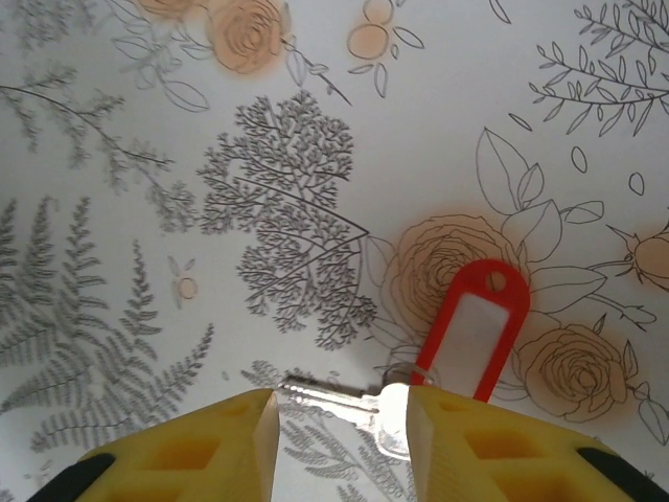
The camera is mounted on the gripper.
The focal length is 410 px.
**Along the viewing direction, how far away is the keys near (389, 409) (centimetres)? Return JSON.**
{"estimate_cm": 12.6}

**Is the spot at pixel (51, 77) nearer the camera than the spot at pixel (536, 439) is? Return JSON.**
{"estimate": false}

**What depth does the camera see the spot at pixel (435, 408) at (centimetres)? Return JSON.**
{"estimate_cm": 7.7}

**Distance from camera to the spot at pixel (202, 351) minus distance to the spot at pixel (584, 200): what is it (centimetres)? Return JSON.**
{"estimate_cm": 3.3}

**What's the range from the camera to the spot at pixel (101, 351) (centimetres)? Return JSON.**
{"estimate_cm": 15.6}

